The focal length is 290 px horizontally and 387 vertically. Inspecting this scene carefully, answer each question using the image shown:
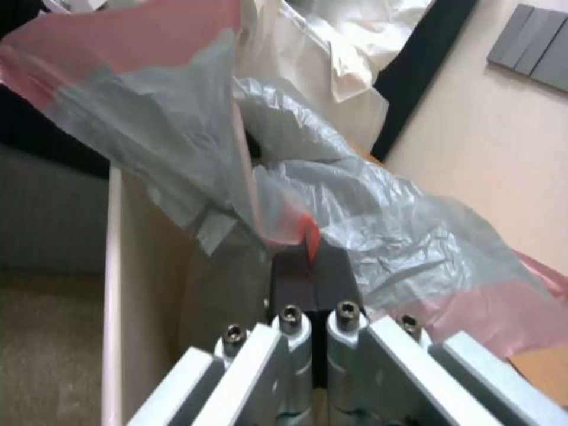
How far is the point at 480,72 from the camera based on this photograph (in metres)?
0.590

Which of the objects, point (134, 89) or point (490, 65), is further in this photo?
point (490, 65)

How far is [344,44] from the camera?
0.572m

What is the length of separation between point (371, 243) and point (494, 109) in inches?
22.43

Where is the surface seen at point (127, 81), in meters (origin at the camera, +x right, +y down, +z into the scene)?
(-0.081, -0.050, 0.146)

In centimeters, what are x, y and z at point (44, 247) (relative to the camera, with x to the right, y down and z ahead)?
(-43.7, 4.7, 51.4)

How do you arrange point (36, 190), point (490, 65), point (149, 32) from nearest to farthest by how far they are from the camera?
1. point (149, 32)
2. point (36, 190)
3. point (490, 65)

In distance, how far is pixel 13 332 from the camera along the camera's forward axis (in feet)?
1.530

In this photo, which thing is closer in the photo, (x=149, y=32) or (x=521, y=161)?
(x=149, y=32)

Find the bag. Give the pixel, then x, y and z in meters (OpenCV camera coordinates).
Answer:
(354, 196), at (0.039, -0.007, 0.162)

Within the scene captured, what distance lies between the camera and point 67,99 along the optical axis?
0.486ft

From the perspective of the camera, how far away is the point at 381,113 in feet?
2.184

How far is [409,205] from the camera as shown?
0.521 feet

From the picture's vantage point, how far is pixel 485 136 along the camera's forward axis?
561 millimetres

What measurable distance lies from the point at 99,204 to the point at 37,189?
0.089 metres

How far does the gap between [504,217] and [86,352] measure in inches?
30.26

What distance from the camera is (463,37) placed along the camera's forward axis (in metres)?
0.628

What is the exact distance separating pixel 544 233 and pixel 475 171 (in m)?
0.141
